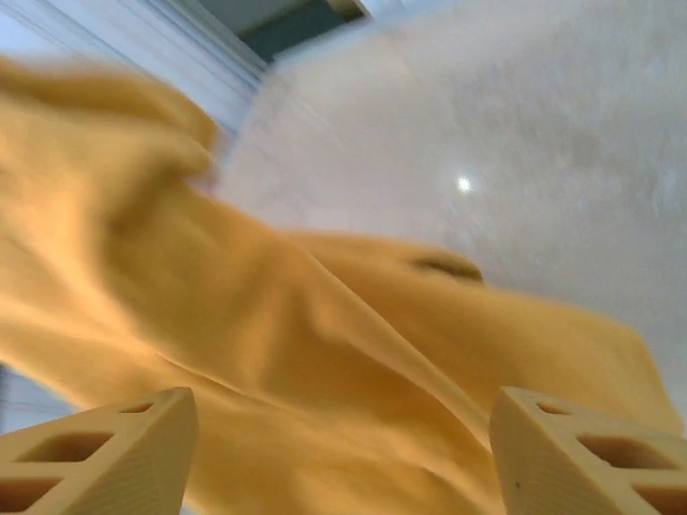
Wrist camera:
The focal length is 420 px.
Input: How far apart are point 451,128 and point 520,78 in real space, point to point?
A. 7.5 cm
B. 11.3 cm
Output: A.
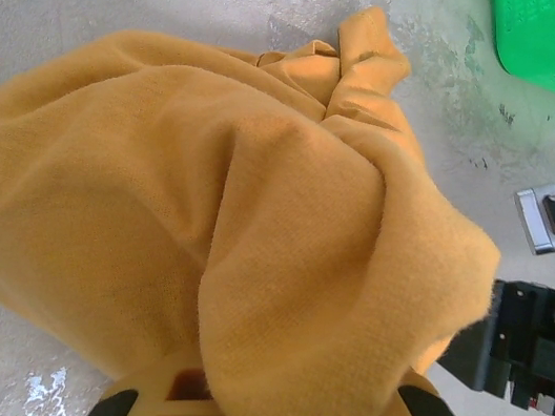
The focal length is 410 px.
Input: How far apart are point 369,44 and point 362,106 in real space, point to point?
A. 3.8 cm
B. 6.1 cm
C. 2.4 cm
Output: B.
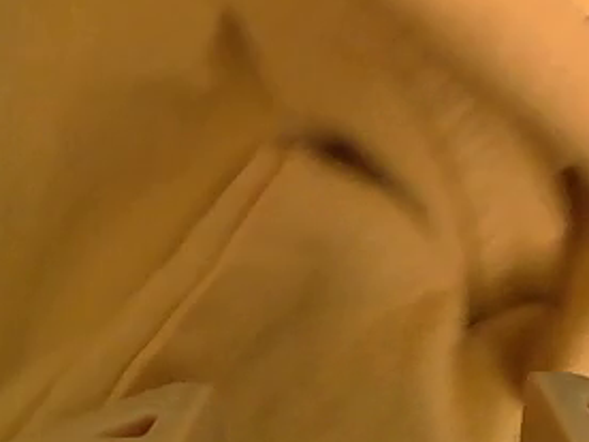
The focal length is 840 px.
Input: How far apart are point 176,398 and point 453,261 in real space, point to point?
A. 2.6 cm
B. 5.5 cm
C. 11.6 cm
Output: B.
